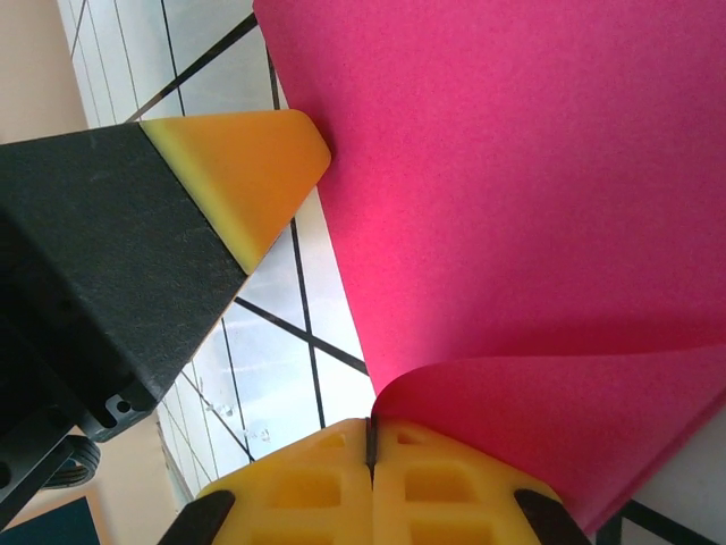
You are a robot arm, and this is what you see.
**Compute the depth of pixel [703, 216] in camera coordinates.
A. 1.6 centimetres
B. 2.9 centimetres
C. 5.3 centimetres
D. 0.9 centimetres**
C

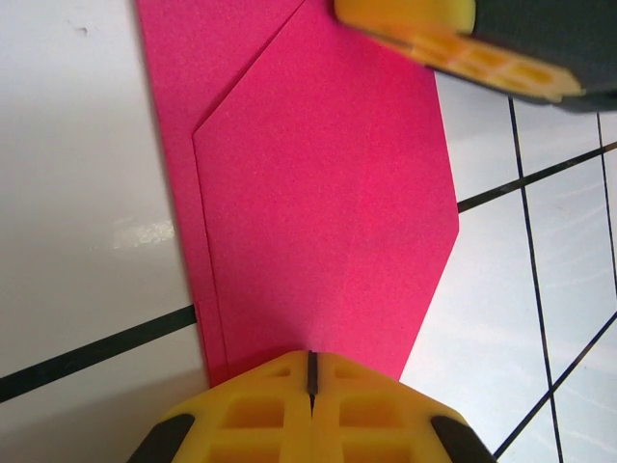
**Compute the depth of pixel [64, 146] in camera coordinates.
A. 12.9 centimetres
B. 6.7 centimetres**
B

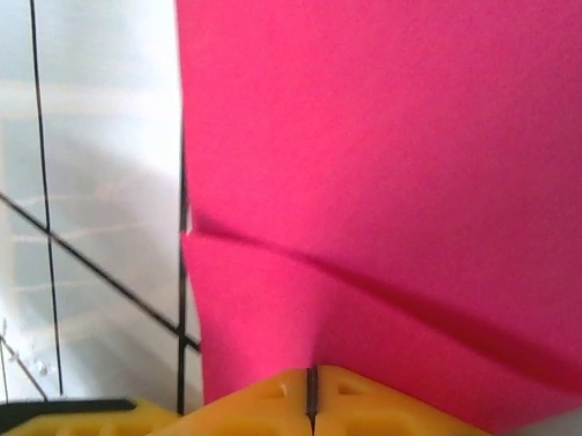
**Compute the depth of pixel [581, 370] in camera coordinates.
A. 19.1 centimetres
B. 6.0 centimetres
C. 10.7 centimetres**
B

